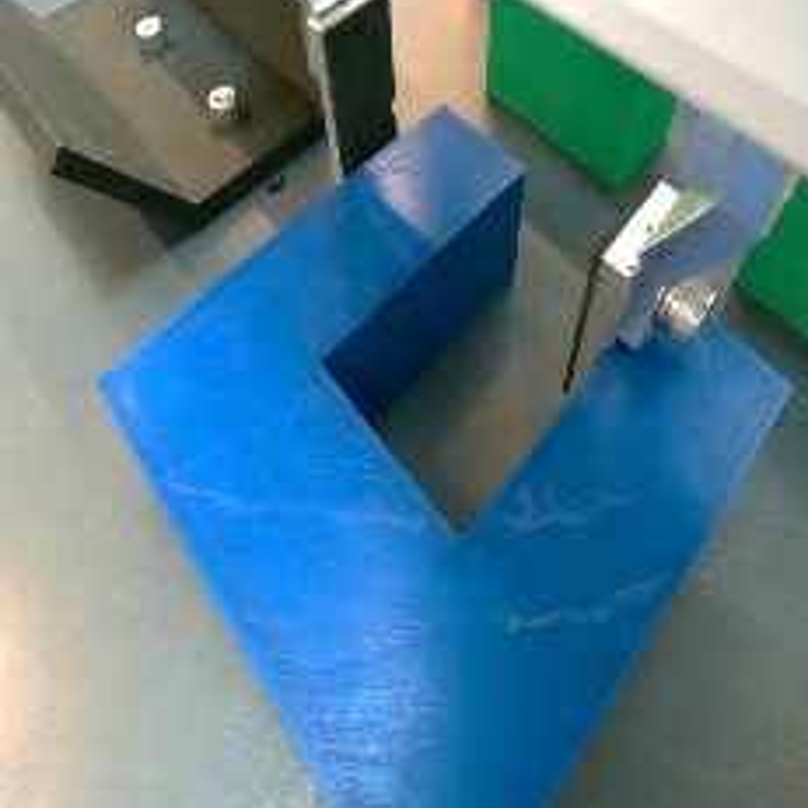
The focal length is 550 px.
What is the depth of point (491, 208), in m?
0.134
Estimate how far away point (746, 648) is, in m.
0.115
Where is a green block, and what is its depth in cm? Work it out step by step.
Pixel: (592, 106)
Edge pixels: (491, 43), (656, 149)
Size in the image = sqrt((656 - 491)^2 + (149 - 43)^2) = 196 px
True size: about 6.2 cm
Distance = focal length * true size / size in the image = 550 * 6.2 / 196 = 17.4 cm
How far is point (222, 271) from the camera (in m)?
0.163
